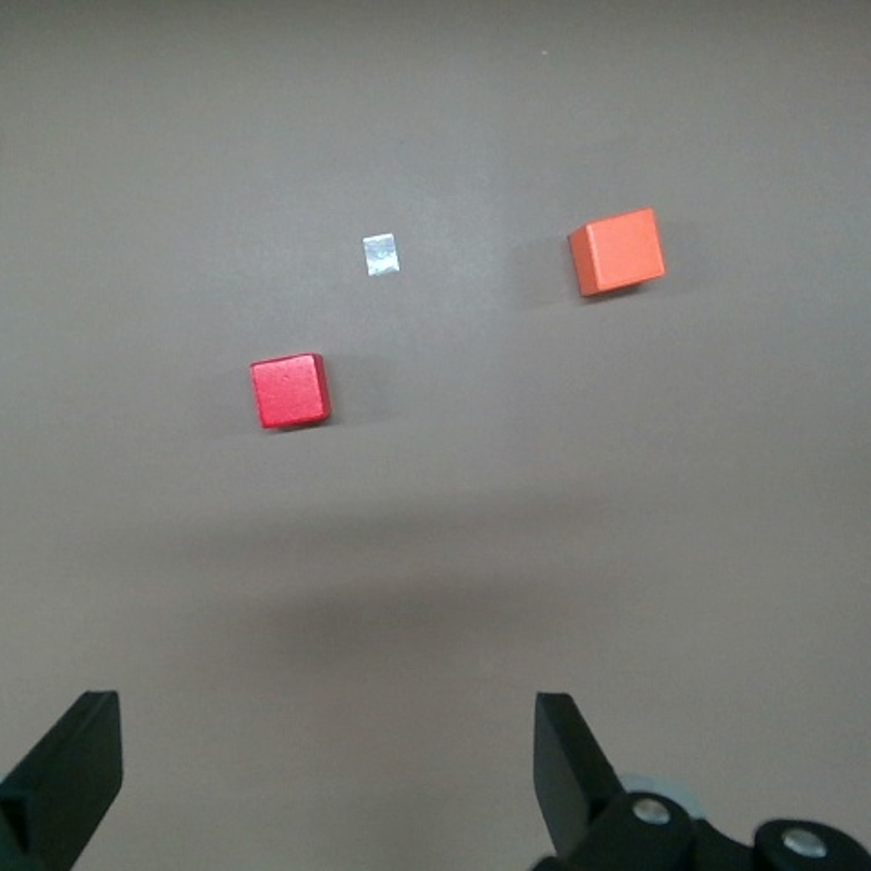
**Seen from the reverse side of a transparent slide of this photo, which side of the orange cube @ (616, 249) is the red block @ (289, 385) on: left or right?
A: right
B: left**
A

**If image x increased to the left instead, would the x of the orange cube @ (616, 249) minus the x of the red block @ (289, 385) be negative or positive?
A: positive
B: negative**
B

